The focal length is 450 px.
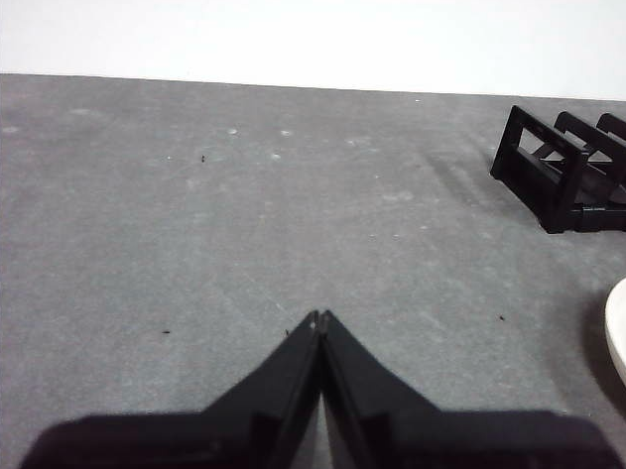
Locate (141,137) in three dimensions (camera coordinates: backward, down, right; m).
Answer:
(-0.512, -0.109, -0.193)

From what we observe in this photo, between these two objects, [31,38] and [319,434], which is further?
[31,38]

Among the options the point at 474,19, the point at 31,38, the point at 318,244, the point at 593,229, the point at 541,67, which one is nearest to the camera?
the point at 318,244

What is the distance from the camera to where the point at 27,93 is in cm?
60.2

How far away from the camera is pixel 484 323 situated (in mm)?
304

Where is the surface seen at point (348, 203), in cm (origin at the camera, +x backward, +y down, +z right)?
(-42.5, -2.9, 3.4)

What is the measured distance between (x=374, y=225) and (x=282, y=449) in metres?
0.331

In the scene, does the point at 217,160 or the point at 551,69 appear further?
the point at 551,69

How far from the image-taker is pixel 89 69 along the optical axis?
677 mm

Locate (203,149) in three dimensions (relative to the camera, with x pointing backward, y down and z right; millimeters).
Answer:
(-499, -94, -120)

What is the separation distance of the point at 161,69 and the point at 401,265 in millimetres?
528

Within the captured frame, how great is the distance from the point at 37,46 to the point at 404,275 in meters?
0.634

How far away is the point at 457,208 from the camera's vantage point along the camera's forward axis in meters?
0.433

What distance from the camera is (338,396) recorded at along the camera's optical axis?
0.091 metres

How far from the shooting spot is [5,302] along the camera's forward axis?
0.942 ft

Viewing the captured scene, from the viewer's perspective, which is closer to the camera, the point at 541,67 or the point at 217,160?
the point at 217,160

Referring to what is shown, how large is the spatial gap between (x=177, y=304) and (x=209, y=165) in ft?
0.684

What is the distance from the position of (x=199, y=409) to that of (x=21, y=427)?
0.084 m

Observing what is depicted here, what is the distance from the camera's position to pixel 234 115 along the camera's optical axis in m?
0.594

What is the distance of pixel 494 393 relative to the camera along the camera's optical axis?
0.258 m

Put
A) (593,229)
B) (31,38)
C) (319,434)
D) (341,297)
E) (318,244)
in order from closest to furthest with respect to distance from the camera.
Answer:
1. (319,434)
2. (341,297)
3. (318,244)
4. (593,229)
5. (31,38)

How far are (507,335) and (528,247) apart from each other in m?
0.120

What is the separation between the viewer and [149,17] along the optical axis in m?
0.649
